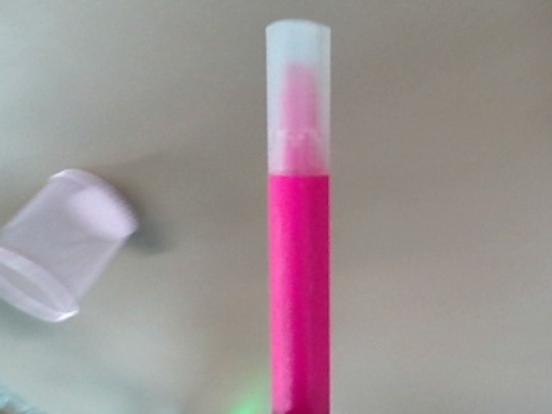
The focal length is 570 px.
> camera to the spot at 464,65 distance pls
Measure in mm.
273
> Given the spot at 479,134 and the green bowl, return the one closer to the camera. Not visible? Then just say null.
null
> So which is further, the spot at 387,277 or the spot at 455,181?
spot at 387,277
